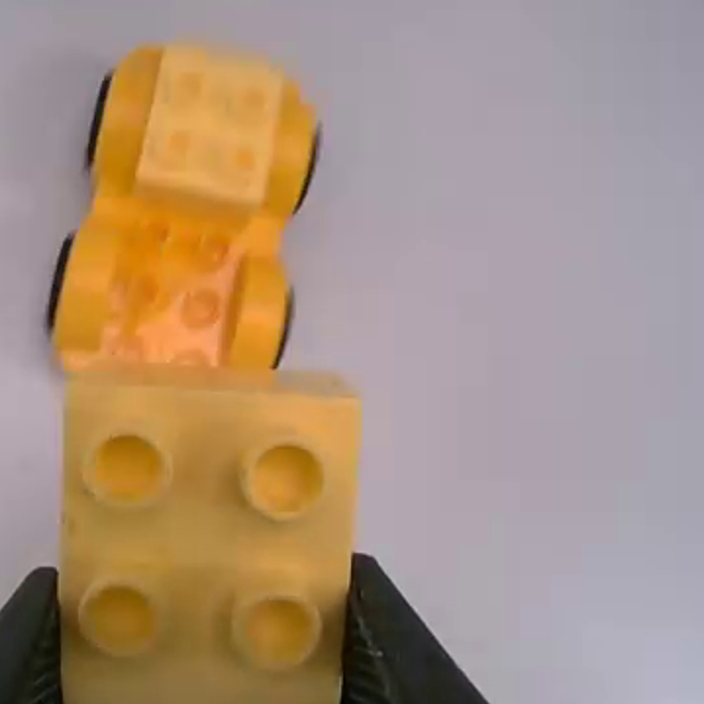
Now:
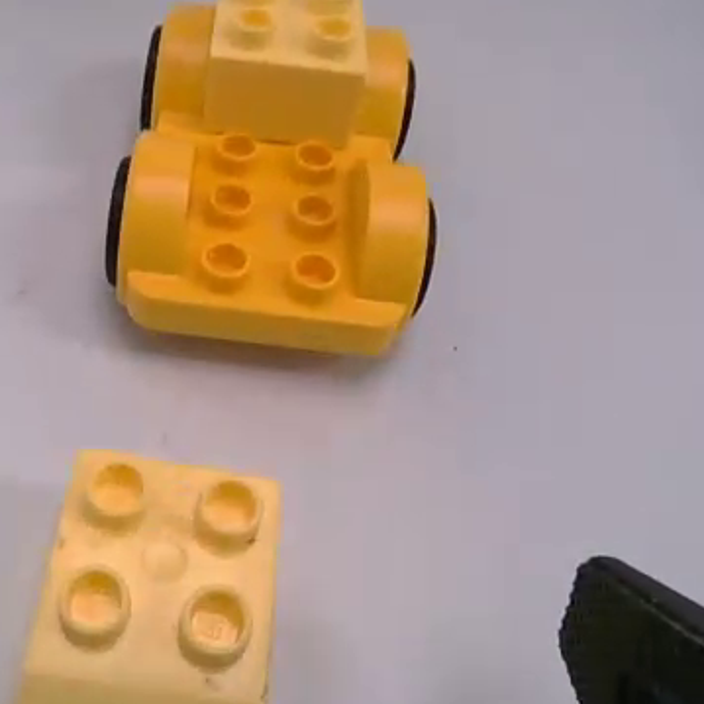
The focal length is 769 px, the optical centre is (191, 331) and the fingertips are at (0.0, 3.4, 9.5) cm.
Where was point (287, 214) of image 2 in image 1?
[183, 304]
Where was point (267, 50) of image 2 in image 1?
[186, 173]
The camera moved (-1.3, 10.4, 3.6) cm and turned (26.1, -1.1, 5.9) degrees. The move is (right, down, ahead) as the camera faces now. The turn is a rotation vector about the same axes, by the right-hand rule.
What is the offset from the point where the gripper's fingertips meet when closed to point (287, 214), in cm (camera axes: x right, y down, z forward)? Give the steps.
Same point in image 1: (183, 304)
Lens distortion: small
Corrected for the turn = (183, 304) rotated by (-26.1, 1.1, -5.9) degrees = (214, 674)
Disparity in y = 674 - 214 = 460 px
Pixels from centre = 674 - 331 = 343 px
Depth = (focal length · move down - pixels from centre · move ahead) / disparity = (769 · 10.4 - 343 · 3.6) / 460 = (7997.6 - 1234.8) / 460 = 6762.8 / 460 = 14.7 cm
Right of the camera = (x - centre x) · depth / focal length = (287 - 191) · 14.7 / 769 = 1.8 cm
Down from the camera = (y - centre y) · depth / focal length = (214 - 331) · 14.7 / 769 = -2.2 cm
Offset = (right, down, depth) - fingertips = (1.8, -2.2, 14.7) - (0.0, 3.4, 9.5) = (1.8, -5.6, 5.2) cm
Is that point where the fingertips would close? no
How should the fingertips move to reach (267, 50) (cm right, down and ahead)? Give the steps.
Same point in image 1: (186, 173)
Lens distortion: small
Corrected for the turn = (186, 173) rotated by (-26.1, 1.1, -5.9) degrees = (203, 530)
Disparity in y = 530 - 50 = 480 px
Pixels from centre = 530 - 331 = 199 px
Depth = (focal length · move down - pixels from centre · move ahead) / disparity = (769 · 10.4 - 199 · 3.6) / 480 = (7997.6 - 716.4) / 480 = 7281.2 / 480 = 15.2 cm
Right of the camera = (x - centre x) · depth / focal length = (267 - 191) · 15.2 / 769 = 1.5 cm
Down from the camera = (y - centre y) · depth / focal length = (50 - 331) · 15.2 / 769 = -5.6 cm
Offset = (right, down, depth) - fingertips = (1.5, -5.6, 15.2) - (0.0, 3.4, 9.5) = (1.5, -9.0, 5.7) cm
Is that point where the fingertips would close? no
